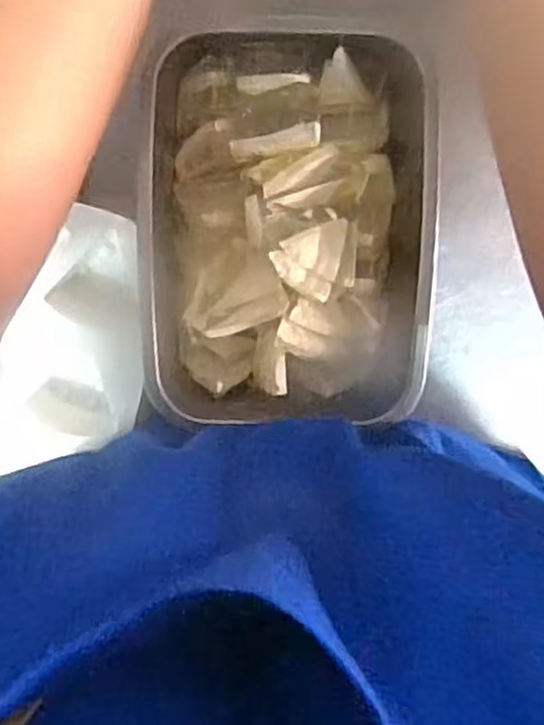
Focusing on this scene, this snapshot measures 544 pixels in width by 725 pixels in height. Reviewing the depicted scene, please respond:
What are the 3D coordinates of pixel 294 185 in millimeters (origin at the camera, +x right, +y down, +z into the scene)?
(12, -93, 380)

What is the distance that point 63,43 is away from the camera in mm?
263

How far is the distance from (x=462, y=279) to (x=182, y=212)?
0.578 feet

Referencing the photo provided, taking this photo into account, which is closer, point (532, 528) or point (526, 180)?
point (532, 528)

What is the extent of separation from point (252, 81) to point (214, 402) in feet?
0.587

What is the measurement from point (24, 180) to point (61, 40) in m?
0.053

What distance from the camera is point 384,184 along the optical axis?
409mm

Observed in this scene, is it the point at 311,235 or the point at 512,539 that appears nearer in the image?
the point at 512,539

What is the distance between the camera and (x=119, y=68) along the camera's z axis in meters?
0.288

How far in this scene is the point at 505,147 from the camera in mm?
312

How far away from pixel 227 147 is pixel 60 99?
132 mm

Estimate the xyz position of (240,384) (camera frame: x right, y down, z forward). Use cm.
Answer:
(-1.9, 1.1, 44.0)

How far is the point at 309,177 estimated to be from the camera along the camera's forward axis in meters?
0.384

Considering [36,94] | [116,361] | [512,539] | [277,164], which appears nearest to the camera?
[512,539]

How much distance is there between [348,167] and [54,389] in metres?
0.226

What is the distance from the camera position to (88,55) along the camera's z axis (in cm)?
27.2

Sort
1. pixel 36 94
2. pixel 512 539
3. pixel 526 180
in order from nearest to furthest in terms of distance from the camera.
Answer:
pixel 512 539 → pixel 36 94 → pixel 526 180

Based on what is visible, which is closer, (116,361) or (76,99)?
(76,99)

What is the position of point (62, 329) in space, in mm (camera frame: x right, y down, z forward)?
(-121, -20, 426)

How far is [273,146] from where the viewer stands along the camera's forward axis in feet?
1.251

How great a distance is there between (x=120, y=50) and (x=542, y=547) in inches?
9.19

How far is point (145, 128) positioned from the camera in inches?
14.42

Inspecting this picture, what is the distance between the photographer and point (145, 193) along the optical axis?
1.213 ft
